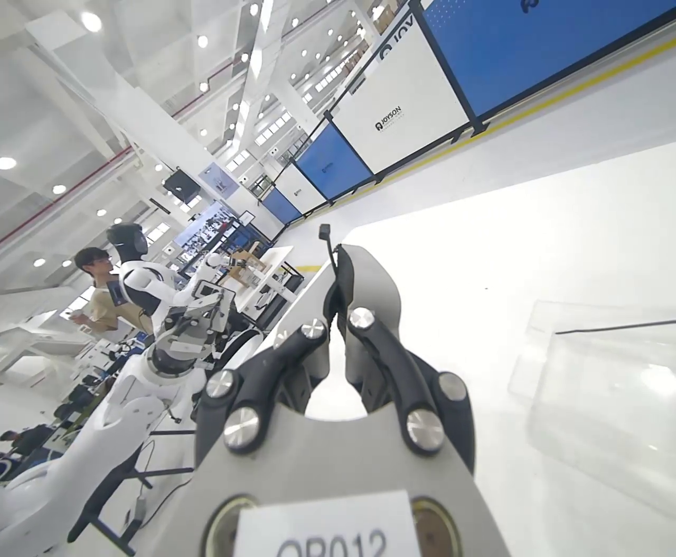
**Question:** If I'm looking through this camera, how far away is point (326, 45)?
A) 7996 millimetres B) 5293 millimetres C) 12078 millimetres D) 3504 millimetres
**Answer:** B

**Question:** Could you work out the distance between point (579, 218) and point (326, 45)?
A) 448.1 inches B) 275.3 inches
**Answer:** B

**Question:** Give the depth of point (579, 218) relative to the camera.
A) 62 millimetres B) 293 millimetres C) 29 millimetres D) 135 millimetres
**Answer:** B

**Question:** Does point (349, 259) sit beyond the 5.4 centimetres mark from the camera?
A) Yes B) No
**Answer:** A

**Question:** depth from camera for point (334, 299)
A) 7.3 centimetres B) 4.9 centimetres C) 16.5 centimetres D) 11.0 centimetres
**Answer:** D

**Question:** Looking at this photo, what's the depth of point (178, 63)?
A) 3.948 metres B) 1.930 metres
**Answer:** A

